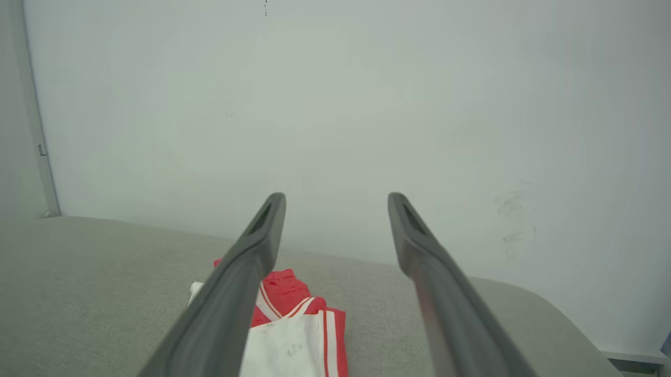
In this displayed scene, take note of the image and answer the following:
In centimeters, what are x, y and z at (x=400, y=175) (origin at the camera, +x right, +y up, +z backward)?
(16.5, 2.6, -63.6)

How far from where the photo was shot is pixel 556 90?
1.766 feet

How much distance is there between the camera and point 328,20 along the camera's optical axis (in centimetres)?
57.8

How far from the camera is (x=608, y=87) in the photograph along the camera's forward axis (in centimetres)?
52.0

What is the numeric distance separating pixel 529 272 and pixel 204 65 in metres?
0.997

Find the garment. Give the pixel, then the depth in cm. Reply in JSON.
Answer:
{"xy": [293, 324], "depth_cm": 25.2}

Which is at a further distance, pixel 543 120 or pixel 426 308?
pixel 543 120

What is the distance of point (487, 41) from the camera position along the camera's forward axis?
538mm

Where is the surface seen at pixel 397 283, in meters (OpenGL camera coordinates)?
(0.109, -0.168, -0.435)

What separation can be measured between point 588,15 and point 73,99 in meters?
1.340

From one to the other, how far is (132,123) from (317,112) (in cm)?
54.8

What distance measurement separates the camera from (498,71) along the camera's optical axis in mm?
548

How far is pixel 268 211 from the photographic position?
9.8 centimetres

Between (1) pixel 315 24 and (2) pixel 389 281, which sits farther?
(1) pixel 315 24

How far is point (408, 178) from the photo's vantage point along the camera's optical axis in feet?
2.081

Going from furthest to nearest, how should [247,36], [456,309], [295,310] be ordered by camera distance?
[247,36], [295,310], [456,309]

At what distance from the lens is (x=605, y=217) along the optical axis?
586mm

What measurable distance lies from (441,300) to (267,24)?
27.70 inches
